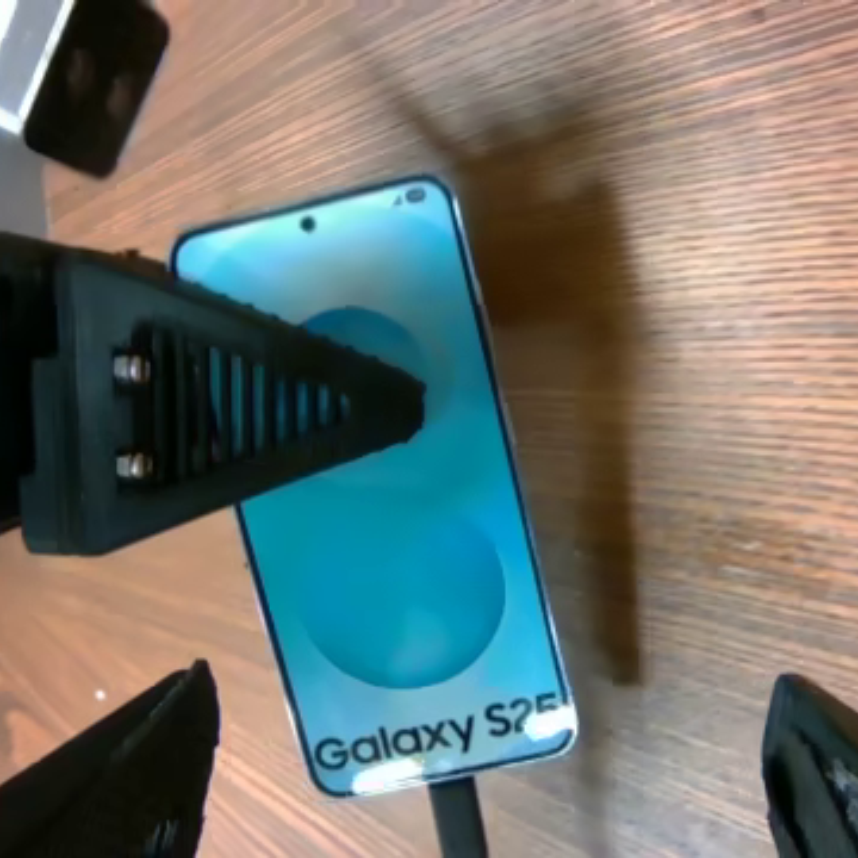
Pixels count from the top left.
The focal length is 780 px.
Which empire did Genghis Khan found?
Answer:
The Mongol Empire
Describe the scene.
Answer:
A phone-shaped device with a blue screen reading "Galaxy S25" is on a brown wood-grain surface, with a black strip at its lower end. A black ridged gripper finger extends over it from the left, and other dark parts show at the lower corners. A dark rounded object is near the top left, and a brown shadow falls to the right of the device.
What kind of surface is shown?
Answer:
It is a brown surface with a streaky wood-grain look.
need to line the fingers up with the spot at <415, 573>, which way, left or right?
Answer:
left
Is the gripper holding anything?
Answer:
No object is clearly held in the gripper, though a black ridged finger reaches over the blue screen.
